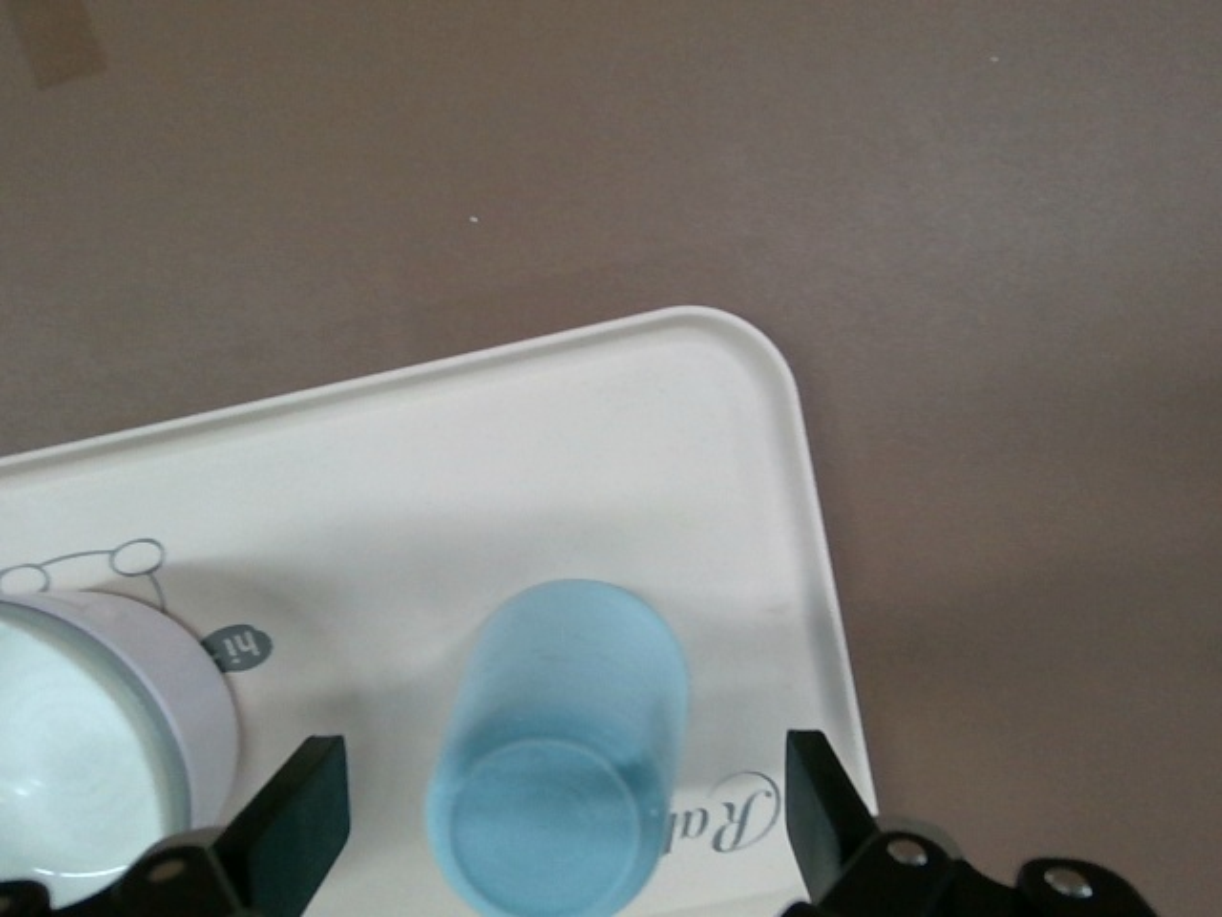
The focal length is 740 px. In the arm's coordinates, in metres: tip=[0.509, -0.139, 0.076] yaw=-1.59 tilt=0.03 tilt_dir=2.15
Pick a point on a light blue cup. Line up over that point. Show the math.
Light blue cup: at (562, 749)
Spot straight below the gripper: (570, 746)
Error right in the image ≈ 0.000 m
Error up in the image ≈ 0.006 m
Image right, in the arm's axes = (cos(yaw), sin(yaw)) = (cos(-1.59), sin(-1.59)) = (-0.019, -1.000)
Image up, in the arm's axes = (-sin(yaw), cos(yaw)) = (1.000, -0.019)
Move = error right * image right + error up * image up = 0.000 * (-0.019, -1.000) + 0.006 * (1.000, -0.019) = (0.006, 0.000) m
New position = tip + move = (0.509, -0.139) + (0.006, 0.000) = (0.515, -0.139) m
Length of the move = sqrt(0.006^2 + 0.000^2) = 0.006 m
Already lined up (within 0.02 m)? 0.006 < 0.02, so yes
